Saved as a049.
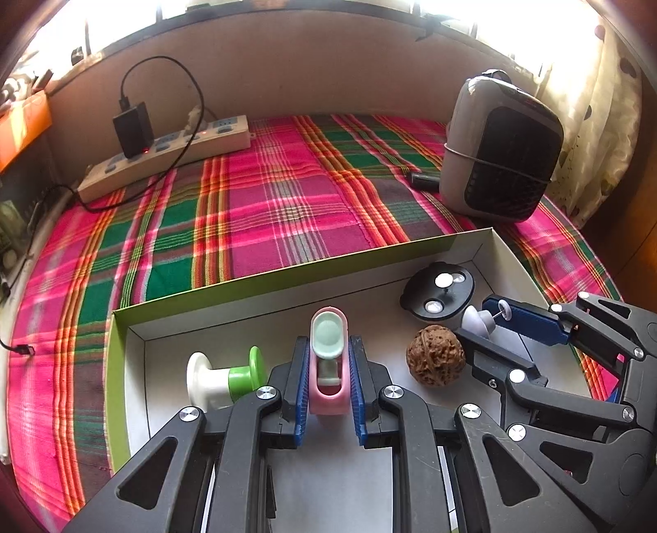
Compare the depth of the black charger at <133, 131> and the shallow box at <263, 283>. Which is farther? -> The black charger
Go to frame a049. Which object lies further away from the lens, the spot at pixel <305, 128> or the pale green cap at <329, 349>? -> The spot at pixel <305, 128>
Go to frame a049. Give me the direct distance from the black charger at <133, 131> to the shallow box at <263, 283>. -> 289 millimeters
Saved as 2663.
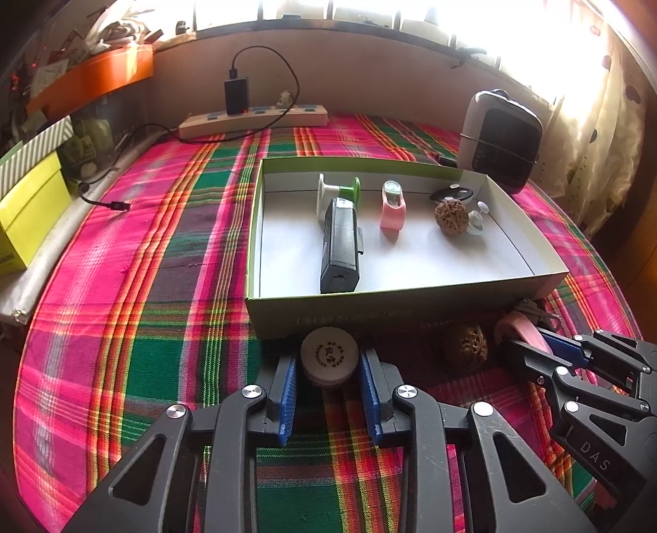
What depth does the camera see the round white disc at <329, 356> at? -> 107 millimeters
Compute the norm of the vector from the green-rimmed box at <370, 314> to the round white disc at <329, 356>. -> 29 millimeters
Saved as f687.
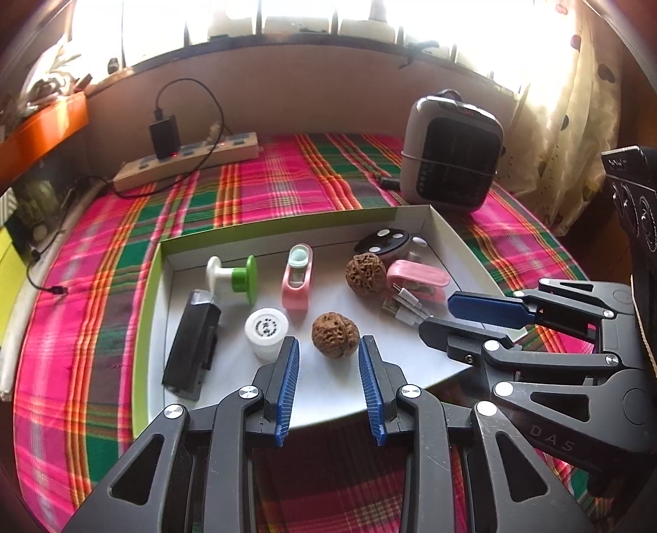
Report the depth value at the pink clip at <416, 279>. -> 172 millimeters
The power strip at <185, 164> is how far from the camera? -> 314 millimeters
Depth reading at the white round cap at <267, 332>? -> 142 millimeters
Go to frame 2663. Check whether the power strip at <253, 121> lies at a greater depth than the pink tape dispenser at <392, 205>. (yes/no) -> Yes
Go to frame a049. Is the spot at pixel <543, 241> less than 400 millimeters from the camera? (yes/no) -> Yes
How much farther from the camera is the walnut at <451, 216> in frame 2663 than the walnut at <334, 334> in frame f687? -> 44 millimeters
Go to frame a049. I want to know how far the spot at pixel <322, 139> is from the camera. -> 290 millimeters
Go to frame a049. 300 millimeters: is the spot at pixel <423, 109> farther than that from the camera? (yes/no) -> Yes
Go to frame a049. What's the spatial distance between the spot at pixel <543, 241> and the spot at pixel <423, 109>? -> 348 millimeters
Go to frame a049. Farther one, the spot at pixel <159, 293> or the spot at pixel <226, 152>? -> The spot at pixel <226, 152>
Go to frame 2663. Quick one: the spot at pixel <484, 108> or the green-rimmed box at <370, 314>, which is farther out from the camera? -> The spot at pixel <484, 108>
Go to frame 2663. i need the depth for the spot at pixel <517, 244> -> 198 millimeters
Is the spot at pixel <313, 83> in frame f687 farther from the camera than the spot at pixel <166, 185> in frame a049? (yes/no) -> Yes
